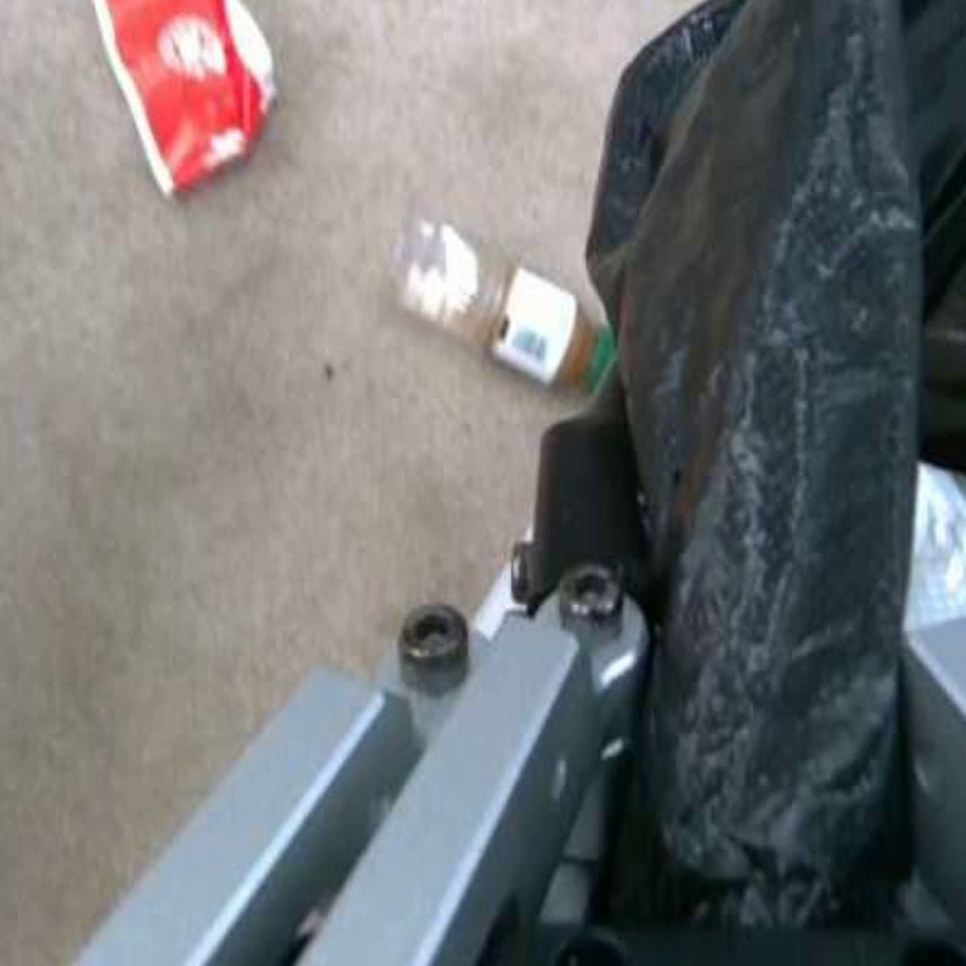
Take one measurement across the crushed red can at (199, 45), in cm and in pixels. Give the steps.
Actual size ≈ 9.8 cm
Opposite edges: (117, 77), (257, 24)
Apparent size = √((257 − 117)² + (77 − 24)²) = 150 px
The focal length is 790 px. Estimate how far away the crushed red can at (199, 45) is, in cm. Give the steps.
Depth = focal length × actual size / apparent size = 790 × 9.8 / 150 = 51.6 cm
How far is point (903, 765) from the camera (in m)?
0.089
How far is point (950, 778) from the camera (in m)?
0.083
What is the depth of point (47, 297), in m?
0.463
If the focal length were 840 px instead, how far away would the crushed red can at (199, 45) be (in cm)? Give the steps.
Depth = focal length × actual size / apparent size = 840 × 9.8 / 150 = 54.9 cm
